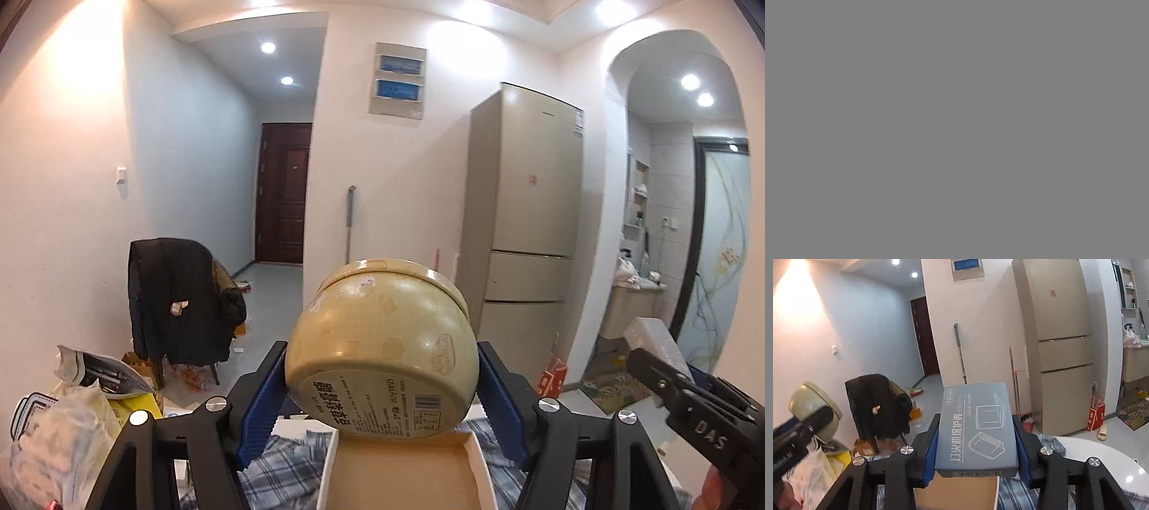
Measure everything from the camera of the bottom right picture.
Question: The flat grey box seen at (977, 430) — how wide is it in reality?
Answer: 4.4 cm

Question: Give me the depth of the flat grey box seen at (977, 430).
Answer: 9.4 cm

